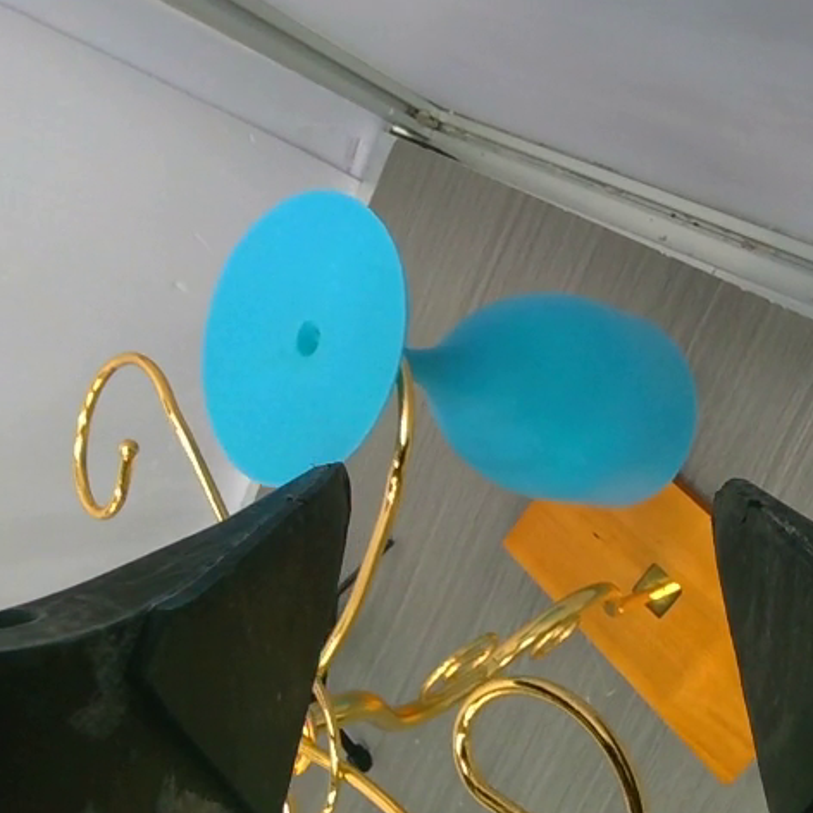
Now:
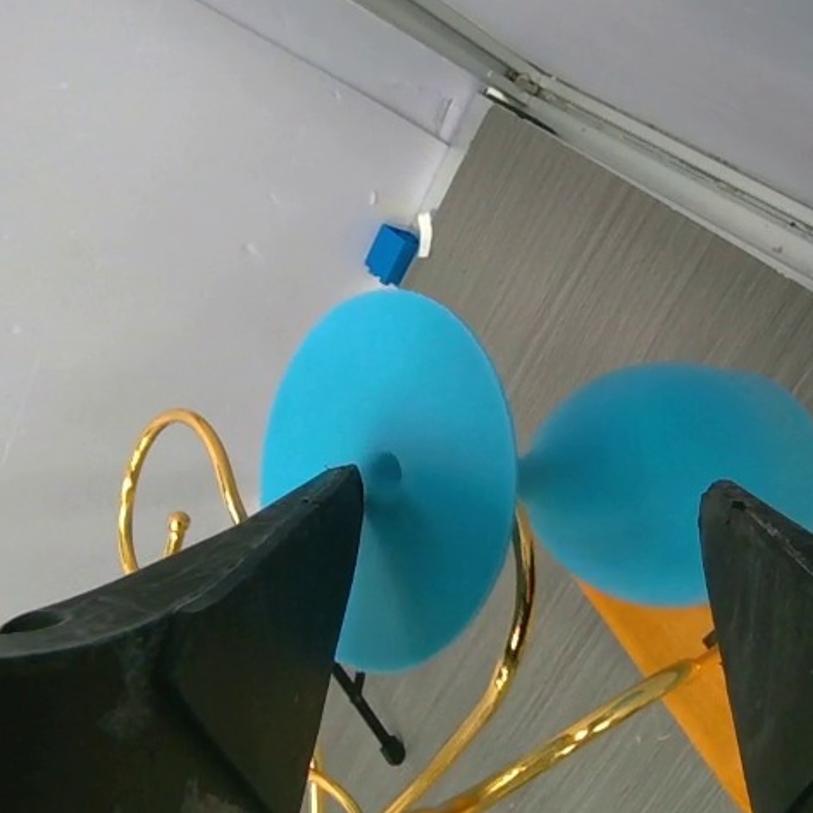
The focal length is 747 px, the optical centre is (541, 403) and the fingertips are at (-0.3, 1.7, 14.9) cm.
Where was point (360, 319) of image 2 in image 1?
[284, 220]
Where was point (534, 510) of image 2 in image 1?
[433, 396]
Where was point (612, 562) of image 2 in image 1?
[514, 466]
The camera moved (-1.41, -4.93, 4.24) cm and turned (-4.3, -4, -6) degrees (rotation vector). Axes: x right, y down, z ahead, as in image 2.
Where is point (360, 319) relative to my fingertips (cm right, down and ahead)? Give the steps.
Match in image 1: (284, 220)
Lens distortion: small
Corrected for the turn = (284, 220) rotated by (4.3, 4, 6) degrees = (359, 140)
Disparity in y = 140 - 319 = -179 px
Pixels from centre = 140 - 403 = -263 px
Depth = (focal length * move down - pixels from centre * move ahead) / disparity = (747 * (-4.93) - (-263) * 4.24) / (-179) = (-3682.71 - (-1115.12)) / (-179) = -2567.59 / (-179) = 14.3 cm
Right of the camera = (x - centre x) * depth / focal length = (360 - 541) * 14.3 / 747 = -3.5 cm
Down from the camera = (y - centre y) * depth / focal length = (319 - 403) * 14.3 / 747 = -1.6 cm
From the fingertips = (right, down, depth) - fingertips = (-3.5, -1.6, 14.3) - (-0.3, 1.7, 14.9) = (-3.2, -3.3, -0.6) cm
Would closing now pinch that exact spot? no
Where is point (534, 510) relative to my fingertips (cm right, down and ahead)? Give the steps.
Match in image 1: (433, 396)
Lens distortion: small
Corrected for the turn = (433, 396) rotated by (4.3, 4, 6) degrees = (490, 332)
Disparity in y = 332 - 510 = -178 px
Pixels from centre = 332 - 403 = -71 px
Depth = (focal length * move down - pixels from centre * move ahead) / disparity = (747 * (-4.93) - (-71) * 4.24) / (-178) = (-3682.71 - (-301.04)) / (-178) = -3381.67 / (-178) = 19.0 cm
Right of the camera = (x - centre x) * depth / focal length = (534 - 541) * 19.0 / 747 = -0.2 cm
Down from the camera = (y - centre y) * depth / focal length = (510 - 403) * 19.0 / 747 = 2.7 cm
From the fingertips = (right, down, depth) - fingertips = (-0.2, 2.7, 19.0) - (-0.3, 1.7, 14.9) = (0.1, 1.0, 4.1) cm
Would closing now pinch that exact spot? no
